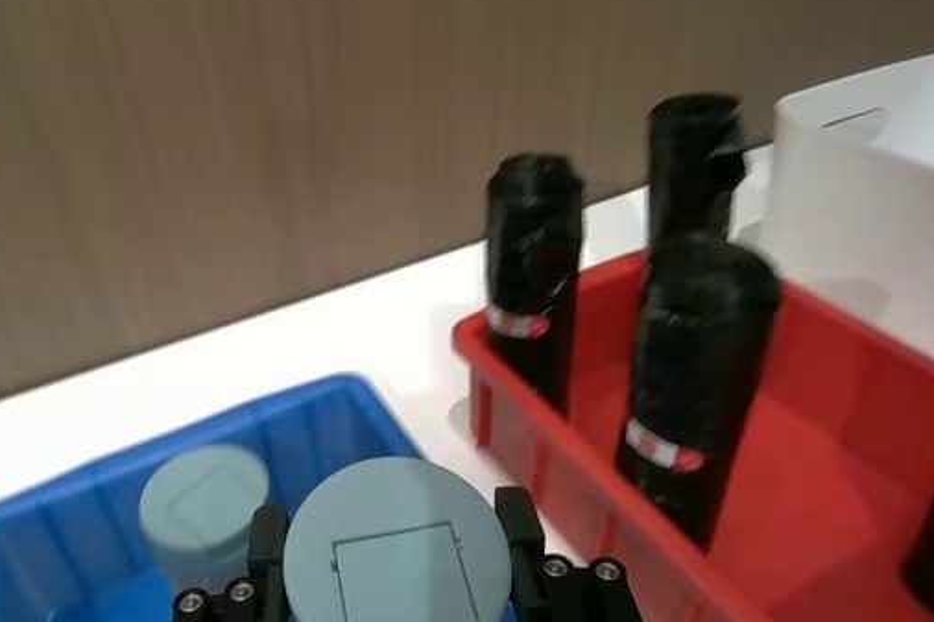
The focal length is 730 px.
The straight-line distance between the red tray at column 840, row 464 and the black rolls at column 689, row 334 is 20.7 cm.
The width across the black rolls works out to 3.8 cm.
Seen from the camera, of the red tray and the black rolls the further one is the red tray.
